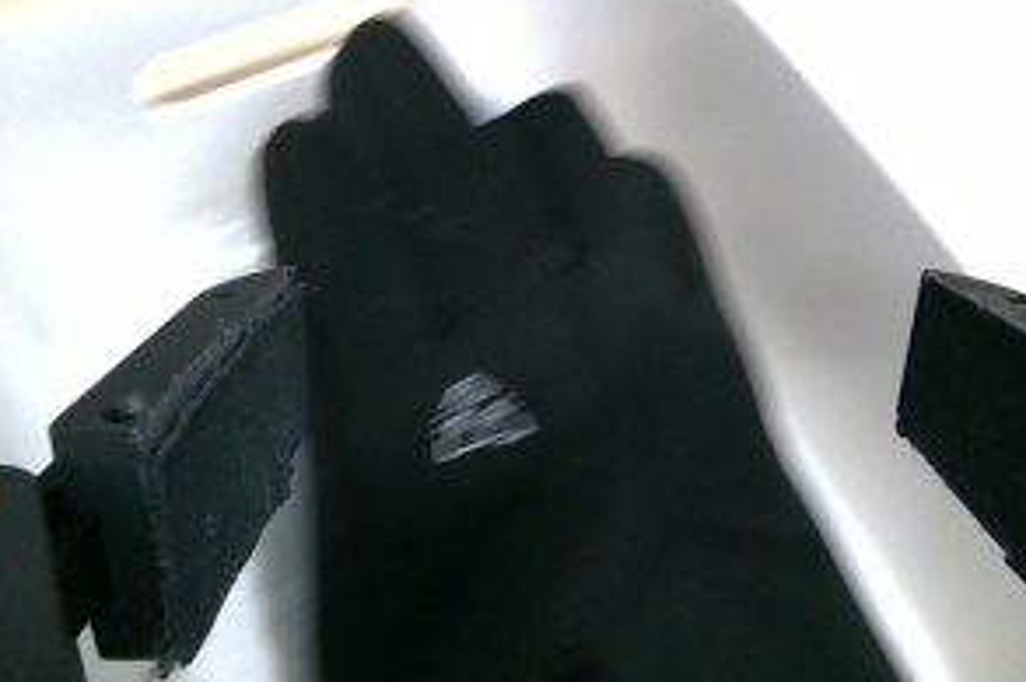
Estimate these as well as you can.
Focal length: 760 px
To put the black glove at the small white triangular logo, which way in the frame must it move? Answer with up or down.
up
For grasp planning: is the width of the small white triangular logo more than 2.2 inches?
no
